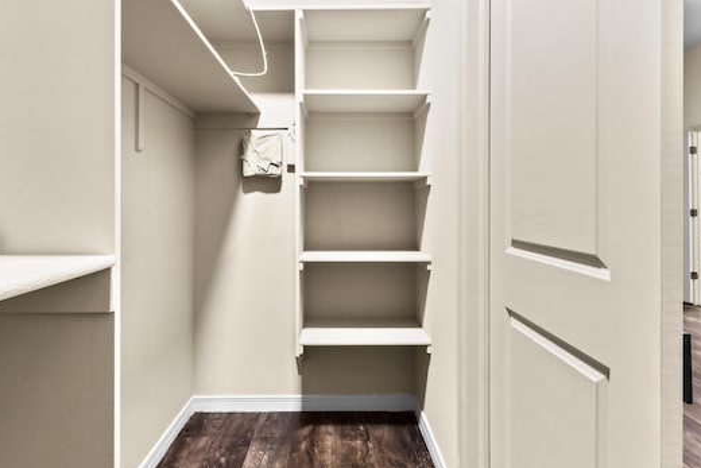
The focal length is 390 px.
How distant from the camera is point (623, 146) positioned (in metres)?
0.67

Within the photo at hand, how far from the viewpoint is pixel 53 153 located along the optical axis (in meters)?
0.71

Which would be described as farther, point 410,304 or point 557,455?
point 410,304

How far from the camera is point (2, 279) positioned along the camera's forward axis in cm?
52

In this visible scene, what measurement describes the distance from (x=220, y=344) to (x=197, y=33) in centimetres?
167

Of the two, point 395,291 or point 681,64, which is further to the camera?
point 395,291

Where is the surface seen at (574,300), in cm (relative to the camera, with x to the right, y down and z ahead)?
(47, 14, 83)

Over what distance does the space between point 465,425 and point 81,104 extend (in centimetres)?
138

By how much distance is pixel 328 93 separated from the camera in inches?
73.3

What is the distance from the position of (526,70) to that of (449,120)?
45 centimetres

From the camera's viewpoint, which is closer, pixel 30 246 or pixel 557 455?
pixel 30 246

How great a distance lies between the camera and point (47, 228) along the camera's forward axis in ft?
2.35

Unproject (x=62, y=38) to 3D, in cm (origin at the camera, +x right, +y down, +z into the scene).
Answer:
(-54, -37, 70)

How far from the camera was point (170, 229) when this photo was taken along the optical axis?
1.86m

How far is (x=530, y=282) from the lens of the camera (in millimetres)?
1015

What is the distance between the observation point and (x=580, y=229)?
809 mm

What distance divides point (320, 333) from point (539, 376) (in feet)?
3.99

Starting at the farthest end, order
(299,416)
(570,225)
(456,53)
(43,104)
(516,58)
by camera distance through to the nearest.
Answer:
(299,416), (456,53), (516,58), (570,225), (43,104)

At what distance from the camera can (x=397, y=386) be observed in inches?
89.7

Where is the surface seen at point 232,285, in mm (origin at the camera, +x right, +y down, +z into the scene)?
(-683, 293, 2219)

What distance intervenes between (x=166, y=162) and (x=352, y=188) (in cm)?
99

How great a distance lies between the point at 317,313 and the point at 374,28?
5.32 feet

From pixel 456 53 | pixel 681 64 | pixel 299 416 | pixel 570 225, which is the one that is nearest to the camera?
pixel 681 64
